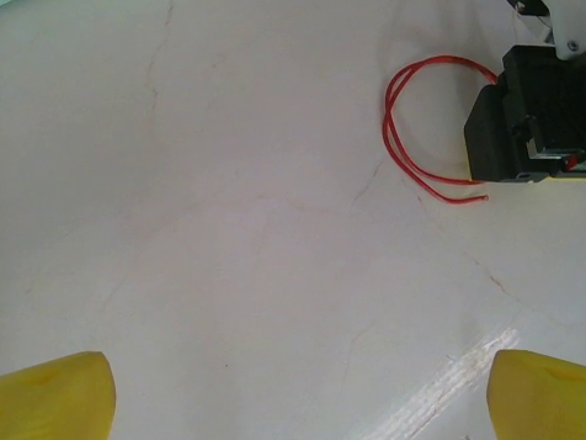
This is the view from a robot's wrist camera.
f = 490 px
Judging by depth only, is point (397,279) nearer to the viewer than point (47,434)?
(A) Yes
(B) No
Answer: (B)
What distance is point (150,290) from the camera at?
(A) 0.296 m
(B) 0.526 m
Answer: (A)
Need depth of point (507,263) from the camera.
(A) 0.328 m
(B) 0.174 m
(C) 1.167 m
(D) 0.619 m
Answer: (A)
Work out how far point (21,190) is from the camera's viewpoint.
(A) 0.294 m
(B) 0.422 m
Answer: (A)
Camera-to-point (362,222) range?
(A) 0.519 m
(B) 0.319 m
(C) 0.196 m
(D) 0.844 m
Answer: (B)
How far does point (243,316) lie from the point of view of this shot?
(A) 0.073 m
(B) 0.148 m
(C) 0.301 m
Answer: (C)
